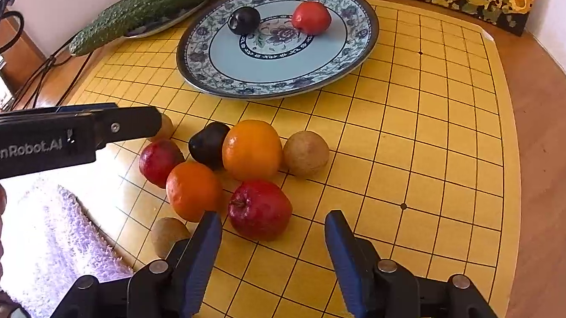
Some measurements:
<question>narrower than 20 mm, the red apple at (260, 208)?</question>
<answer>no</answer>
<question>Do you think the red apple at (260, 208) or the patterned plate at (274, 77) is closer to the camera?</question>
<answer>red apple</answer>
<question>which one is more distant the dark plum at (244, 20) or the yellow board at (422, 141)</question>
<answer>dark plum</answer>
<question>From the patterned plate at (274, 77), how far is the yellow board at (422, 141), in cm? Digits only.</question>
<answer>11.3</answer>
